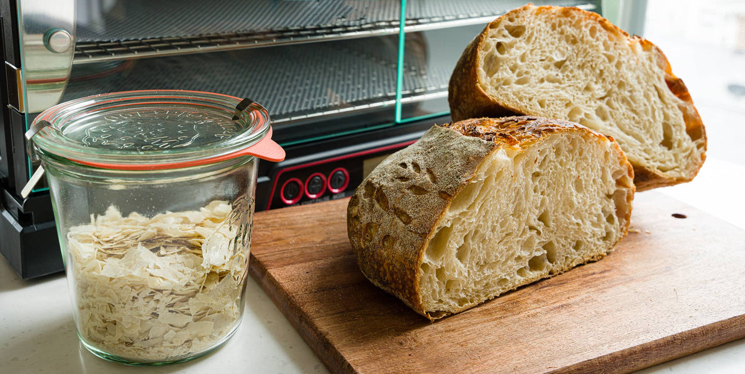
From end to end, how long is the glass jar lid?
4.6in
